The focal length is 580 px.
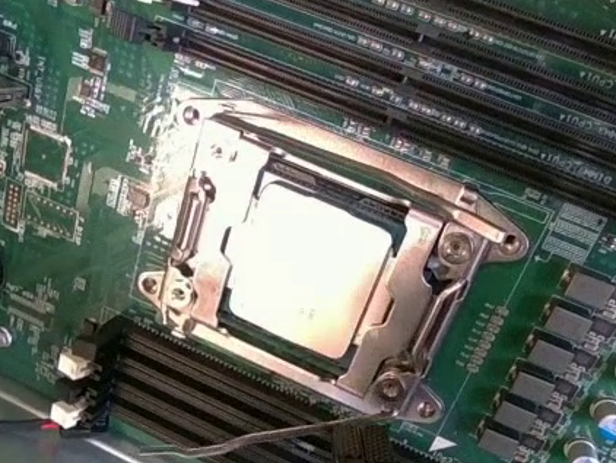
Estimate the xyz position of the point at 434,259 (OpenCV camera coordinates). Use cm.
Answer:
(3.4, 0.7, 15.2)

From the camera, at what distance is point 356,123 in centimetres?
15.0

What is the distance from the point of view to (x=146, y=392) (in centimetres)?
18.9

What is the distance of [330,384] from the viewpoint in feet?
0.565

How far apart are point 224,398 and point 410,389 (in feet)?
0.200

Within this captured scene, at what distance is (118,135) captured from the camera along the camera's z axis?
0.564ft

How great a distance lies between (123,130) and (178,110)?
0.78 inches

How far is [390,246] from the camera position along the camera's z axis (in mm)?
150

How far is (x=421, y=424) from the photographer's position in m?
0.170

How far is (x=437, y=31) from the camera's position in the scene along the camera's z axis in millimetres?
138

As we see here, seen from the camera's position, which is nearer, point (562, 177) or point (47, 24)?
point (562, 177)

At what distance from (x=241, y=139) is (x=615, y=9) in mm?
94

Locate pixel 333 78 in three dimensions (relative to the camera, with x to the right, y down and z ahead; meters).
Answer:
(0.007, -0.039, 0.149)

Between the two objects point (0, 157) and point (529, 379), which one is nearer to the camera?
point (529, 379)

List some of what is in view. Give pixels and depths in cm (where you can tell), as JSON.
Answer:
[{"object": "cpu", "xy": [308, 269], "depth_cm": 15.8}, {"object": "thin wire lever", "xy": [235, 441]}]

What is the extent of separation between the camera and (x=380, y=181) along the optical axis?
0.151 metres

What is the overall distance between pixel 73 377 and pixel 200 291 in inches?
1.97
